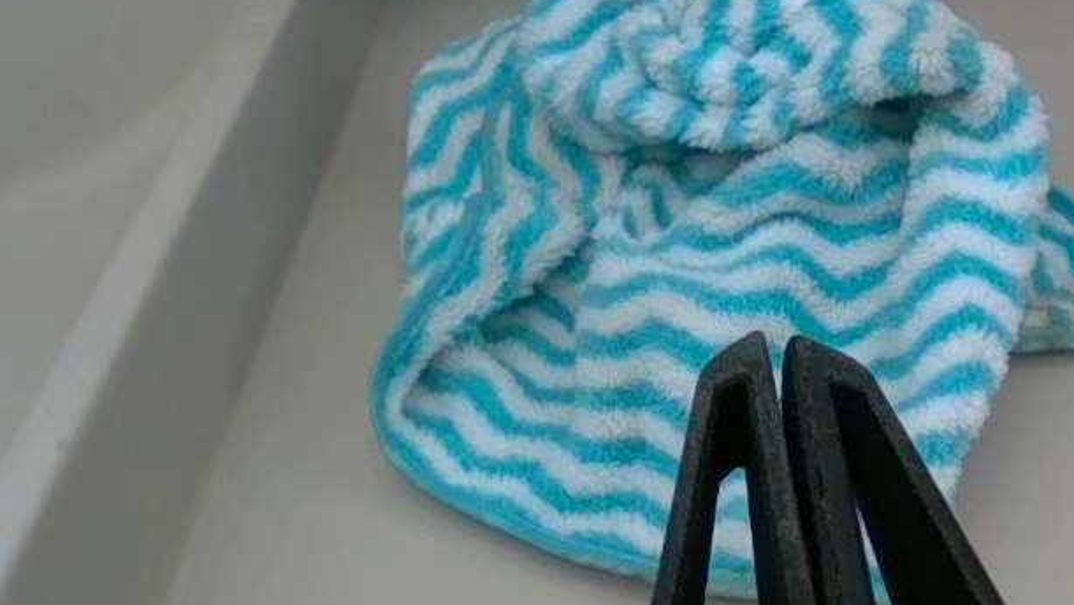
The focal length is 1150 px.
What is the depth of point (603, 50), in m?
0.336
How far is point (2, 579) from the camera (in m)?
0.228
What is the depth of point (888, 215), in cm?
32.4
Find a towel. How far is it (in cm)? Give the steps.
Location: (728, 155)
Endpoints: (433, 494), (977, 34)
Apparent span = sqrt((977 - 433)^2 + (494 - 34)^2) = 712 px
Actual span ≈ 19.1 cm
Distance = focal length * actual span / apparent span = 1150 * 19.1 / 712 = 30.8 cm
